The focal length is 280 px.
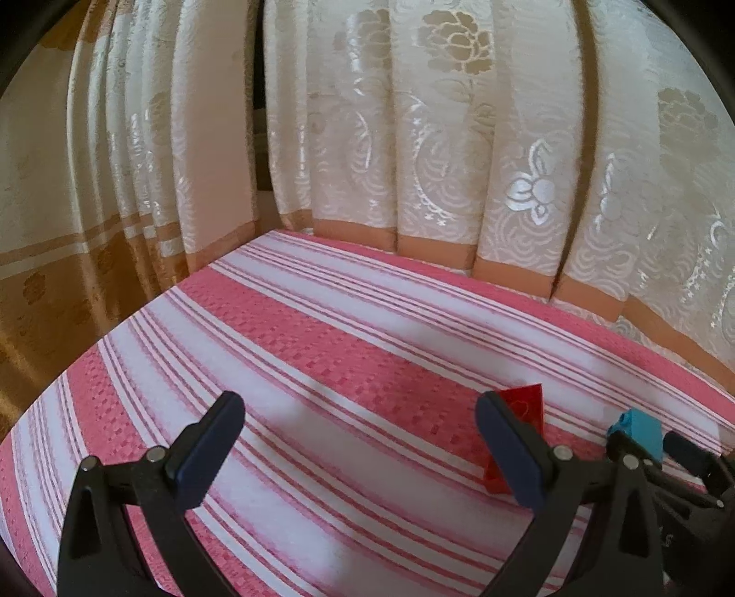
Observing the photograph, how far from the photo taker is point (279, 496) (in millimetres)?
122

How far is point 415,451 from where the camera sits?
0.15 metres

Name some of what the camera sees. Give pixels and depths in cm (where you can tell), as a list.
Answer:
- cream patterned curtain (413, 137): 23.8 cm
- turquoise brick (640, 434)
- red brick (523, 413)

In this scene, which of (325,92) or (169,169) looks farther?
(169,169)

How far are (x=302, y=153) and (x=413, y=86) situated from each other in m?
0.17

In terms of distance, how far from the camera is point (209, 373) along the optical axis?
18.7cm

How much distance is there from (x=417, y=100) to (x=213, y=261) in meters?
0.31

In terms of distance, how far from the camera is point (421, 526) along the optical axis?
0.11 meters

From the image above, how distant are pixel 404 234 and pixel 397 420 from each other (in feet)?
0.72

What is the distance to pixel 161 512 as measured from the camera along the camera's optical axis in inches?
1.61

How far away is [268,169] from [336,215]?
0.14 meters

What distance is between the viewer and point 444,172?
0.25 meters

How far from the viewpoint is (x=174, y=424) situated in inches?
5.90

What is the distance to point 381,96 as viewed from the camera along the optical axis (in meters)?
0.22

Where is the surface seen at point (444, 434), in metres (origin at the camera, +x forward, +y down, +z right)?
(0.154, 0.073, 0.052)

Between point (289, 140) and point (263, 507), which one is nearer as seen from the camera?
point (263, 507)

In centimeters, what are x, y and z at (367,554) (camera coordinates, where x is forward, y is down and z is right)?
(9.9, 11.7, 0.4)
